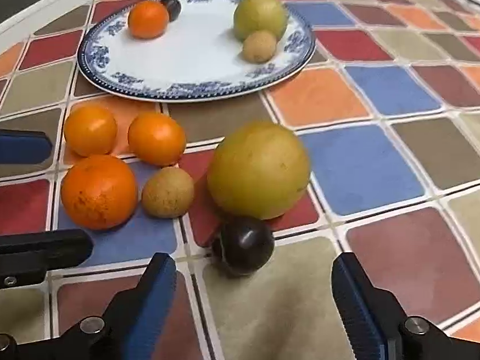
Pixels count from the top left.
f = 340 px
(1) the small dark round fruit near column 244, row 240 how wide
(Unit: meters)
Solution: I'd put it at 0.027 m.
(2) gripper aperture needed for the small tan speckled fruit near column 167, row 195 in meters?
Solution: It measures about 0.027 m.
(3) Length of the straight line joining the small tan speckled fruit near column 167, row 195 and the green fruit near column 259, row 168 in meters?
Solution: Around 0.049 m, point to point.
